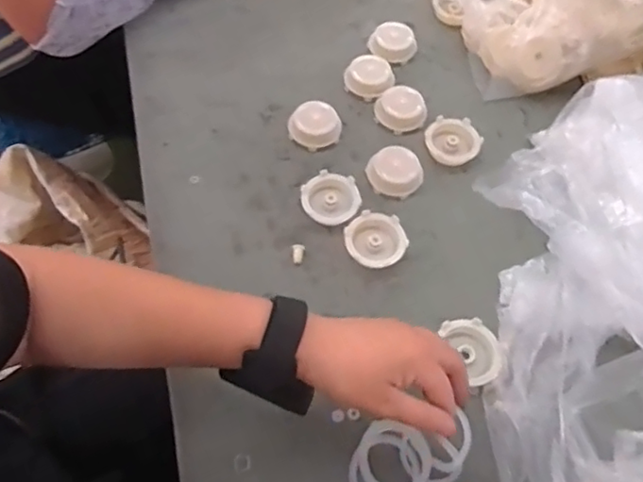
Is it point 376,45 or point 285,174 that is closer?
point 285,174

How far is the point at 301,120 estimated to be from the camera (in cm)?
60.6

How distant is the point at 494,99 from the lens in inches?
25.72

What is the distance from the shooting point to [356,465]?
464 mm

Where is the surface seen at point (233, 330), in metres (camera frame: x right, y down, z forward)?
(-0.058, 0.059, 0.398)

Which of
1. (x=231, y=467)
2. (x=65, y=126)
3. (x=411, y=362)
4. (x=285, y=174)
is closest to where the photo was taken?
(x=411, y=362)

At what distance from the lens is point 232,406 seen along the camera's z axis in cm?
47.8

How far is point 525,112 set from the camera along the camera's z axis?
64.4 cm

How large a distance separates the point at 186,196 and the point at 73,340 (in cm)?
22.5

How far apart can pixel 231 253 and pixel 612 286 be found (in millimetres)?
314

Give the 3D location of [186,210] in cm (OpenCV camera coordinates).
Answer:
(-13.0, -2.9, 56.8)

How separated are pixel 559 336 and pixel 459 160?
201 millimetres

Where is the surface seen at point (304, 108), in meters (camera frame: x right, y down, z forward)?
(-0.018, -0.136, 0.609)

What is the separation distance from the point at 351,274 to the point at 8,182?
568mm

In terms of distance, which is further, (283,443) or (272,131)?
(272,131)

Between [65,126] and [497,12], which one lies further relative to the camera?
[65,126]

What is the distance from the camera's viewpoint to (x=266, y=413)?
0.478m

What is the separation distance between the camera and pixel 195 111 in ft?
2.085

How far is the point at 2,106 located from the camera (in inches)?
35.93

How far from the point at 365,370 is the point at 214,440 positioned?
0.152 metres

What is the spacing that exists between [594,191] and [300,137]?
28.4 cm

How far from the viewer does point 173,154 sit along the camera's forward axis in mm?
604

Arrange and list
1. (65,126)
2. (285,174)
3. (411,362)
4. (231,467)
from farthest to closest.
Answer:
(65,126), (285,174), (231,467), (411,362)
